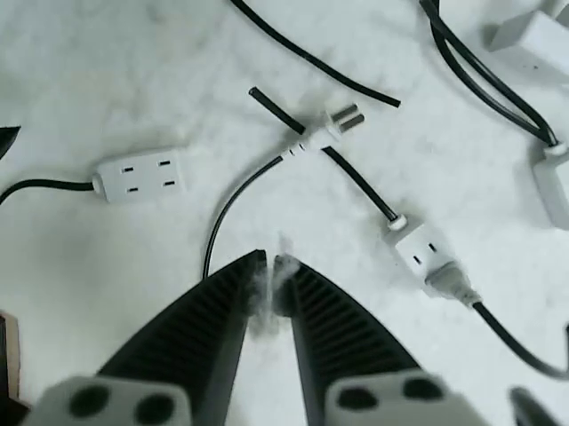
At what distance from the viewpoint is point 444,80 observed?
9.61 inches

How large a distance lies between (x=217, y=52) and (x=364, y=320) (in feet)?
0.622

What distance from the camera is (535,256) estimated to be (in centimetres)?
27.0

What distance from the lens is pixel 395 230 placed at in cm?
25.5

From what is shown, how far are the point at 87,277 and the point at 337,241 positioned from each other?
162 mm

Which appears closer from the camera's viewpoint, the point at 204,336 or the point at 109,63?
the point at 204,336

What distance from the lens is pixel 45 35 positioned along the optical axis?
0.228m

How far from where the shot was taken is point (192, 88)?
238 millimetres

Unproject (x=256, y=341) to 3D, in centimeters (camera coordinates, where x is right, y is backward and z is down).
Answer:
(-2.5, -27.3, 8.7)

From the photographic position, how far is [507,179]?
0.847ft

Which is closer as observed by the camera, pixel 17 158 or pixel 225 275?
pixel 225 275

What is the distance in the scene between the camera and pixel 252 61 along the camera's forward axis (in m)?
0.237

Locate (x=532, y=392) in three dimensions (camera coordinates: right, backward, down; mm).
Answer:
(174, -290, 130)

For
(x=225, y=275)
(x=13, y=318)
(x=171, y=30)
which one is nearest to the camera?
(x=225, y=275)

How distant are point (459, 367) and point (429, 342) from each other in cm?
3.0

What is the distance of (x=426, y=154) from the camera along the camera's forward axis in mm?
253

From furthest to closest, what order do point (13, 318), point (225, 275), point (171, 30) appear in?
point (13, 318)
point (171, 30)
point (225, 275)

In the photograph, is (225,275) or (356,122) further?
(356,122)

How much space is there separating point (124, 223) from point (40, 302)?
77mm

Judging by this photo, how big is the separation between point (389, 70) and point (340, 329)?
0.188 meters

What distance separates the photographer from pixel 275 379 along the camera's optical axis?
10.98 inches

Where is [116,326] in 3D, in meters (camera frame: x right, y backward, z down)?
(-0.116, -0.265, 0.075)

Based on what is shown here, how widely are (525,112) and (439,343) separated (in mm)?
161
